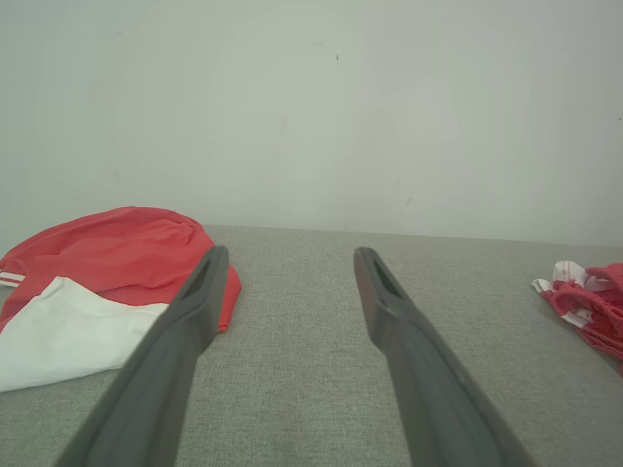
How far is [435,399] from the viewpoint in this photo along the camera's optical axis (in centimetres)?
6.2

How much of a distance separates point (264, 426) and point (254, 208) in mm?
488

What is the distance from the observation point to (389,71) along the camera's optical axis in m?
0.570

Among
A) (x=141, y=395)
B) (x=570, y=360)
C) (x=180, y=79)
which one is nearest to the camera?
(x=141, y=395)

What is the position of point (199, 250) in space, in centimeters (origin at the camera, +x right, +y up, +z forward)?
(-12.3, -1.8, 33.5)

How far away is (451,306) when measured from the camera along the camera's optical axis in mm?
326

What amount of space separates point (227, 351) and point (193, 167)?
0.448 meters

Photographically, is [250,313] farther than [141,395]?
Yes

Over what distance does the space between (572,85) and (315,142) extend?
0.490 m

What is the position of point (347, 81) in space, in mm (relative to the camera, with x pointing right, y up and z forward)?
(63, 269, 568)

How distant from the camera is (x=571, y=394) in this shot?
0.815ft

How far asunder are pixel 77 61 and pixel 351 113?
490mm

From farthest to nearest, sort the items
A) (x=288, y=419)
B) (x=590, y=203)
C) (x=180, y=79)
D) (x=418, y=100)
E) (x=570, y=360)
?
(x=590, y=203)
(x=418, y=100)
(x=180, y=79)
(x=570, y=360)
(x=288, y=419)

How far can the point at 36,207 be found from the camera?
58.5cm

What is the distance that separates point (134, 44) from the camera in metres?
0.504

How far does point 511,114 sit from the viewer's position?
626 mm

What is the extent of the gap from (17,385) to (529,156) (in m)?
0.840

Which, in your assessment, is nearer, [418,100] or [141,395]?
[141,395]

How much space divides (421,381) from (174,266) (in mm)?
279

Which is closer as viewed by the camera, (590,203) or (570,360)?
(570,360)

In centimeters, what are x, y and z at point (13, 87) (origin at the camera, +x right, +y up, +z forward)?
(-53.2, 26.4, 50.0)

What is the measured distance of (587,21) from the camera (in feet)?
1.897

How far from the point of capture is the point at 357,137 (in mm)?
610
